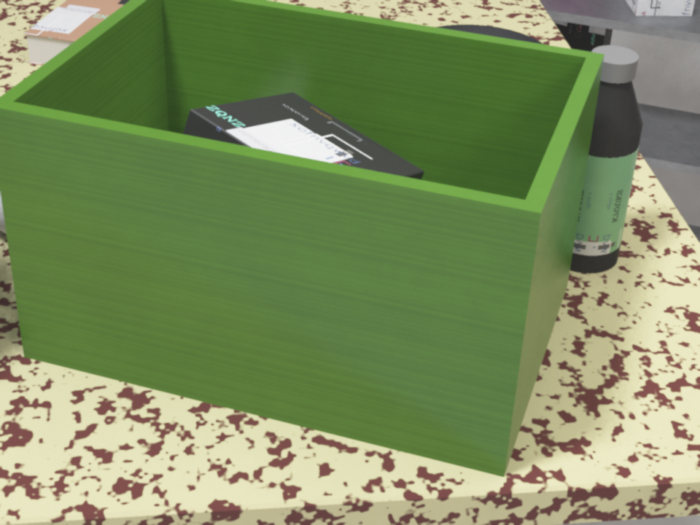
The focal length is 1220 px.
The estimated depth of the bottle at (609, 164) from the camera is 31 in.
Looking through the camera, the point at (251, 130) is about 28 in away.
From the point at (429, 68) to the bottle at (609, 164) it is 5 in.
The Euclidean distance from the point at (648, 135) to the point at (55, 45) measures 44 in.
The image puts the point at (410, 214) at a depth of 24 in.
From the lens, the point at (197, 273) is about 26 in away.
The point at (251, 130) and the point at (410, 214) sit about 6 in from each other.
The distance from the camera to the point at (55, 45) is 43 in.
